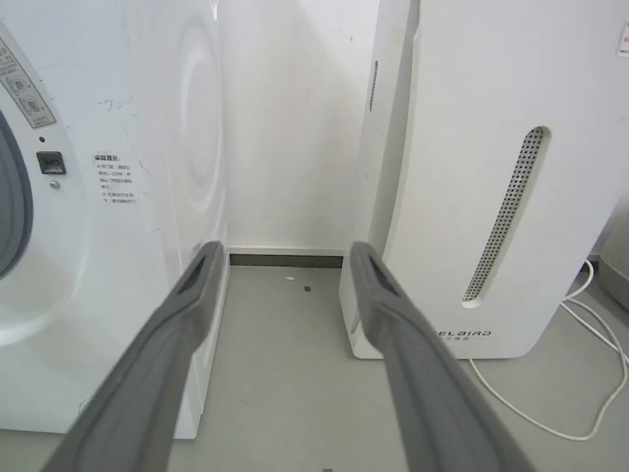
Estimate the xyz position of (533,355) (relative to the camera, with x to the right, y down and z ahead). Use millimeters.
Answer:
(498, 273, 778)

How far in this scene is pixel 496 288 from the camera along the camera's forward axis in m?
0.607

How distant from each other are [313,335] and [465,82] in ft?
1.916

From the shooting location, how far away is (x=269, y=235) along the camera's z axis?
3.065 ft

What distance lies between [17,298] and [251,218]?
1.941 feet

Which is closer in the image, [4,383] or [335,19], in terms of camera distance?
[4,383]

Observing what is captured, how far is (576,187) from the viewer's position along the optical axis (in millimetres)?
512

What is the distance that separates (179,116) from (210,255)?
0.329 metres

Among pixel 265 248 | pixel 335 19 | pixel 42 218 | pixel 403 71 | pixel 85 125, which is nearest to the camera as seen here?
pixel 85 125

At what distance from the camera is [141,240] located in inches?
12.28

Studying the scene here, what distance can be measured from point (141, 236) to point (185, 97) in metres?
0.198

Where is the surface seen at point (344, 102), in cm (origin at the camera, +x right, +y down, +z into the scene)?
(7.0, -31.4, 76.8)

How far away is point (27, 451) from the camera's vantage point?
18.52 inches

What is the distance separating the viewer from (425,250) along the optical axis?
545 millimetres

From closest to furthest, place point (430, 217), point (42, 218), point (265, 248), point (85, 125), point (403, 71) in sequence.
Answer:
point (85, 125) < point (42, 218) < point (403, 71) < point (430, 217) < point (265, 248)

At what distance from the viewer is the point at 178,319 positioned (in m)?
0.078

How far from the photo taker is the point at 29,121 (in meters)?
0.262

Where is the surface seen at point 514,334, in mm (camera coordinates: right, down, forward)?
(403, 198, 690)

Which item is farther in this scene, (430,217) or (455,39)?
(430,217)

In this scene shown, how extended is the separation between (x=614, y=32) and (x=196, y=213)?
0.588 meters

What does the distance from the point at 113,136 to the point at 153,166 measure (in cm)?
4.1

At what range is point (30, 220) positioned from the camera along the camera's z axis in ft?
1.021

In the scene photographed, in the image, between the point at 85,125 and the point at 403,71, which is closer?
the point at 85,125
